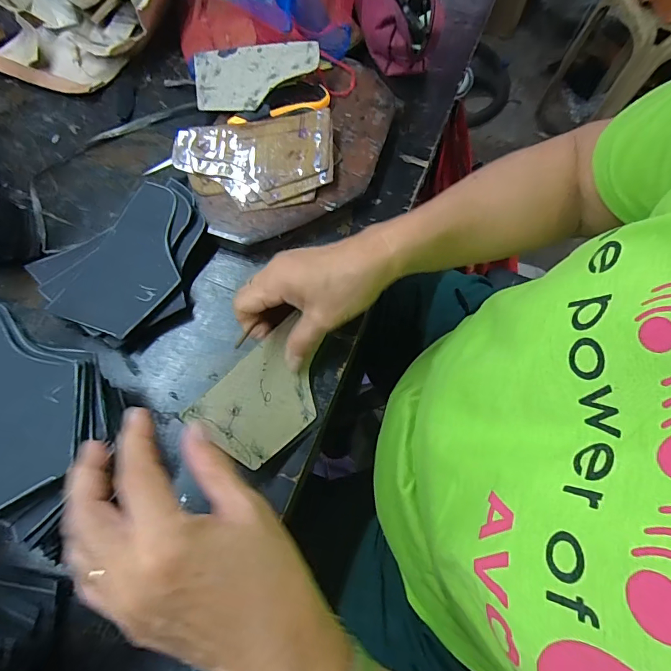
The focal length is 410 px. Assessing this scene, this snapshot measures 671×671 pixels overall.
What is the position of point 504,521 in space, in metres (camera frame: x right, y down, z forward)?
(0.089, 0.097, 0.220)

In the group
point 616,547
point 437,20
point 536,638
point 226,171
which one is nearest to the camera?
point 616,547

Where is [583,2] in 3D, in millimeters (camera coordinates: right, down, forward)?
(827, -1115, 1368)

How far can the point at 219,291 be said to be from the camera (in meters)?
0.383

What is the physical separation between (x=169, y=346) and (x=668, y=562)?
0.345 metres

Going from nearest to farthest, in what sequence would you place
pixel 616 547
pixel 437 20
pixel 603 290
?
pixel 616 547, pixel 603 290, pixel 437 20

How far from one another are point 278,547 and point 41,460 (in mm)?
168

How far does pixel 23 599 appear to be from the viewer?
0.276 m

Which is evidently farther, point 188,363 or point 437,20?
point 437,20

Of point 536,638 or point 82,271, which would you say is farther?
point 82,271

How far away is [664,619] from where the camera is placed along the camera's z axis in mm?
151

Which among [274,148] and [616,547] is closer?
[616,547]

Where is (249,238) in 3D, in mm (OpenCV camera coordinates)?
(-80, -90, 384)

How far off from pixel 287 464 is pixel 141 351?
0.161m

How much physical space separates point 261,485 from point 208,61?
0.433 meters

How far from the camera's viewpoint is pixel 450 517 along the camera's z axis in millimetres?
270

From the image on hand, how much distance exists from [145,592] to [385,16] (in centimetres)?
53.8

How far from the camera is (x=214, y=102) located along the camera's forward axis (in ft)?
1.409

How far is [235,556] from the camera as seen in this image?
0.188m

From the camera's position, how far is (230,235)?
385 millimetres

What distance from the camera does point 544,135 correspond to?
1.394m

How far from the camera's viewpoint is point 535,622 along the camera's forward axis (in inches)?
7.62

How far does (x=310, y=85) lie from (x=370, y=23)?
10.9 cm
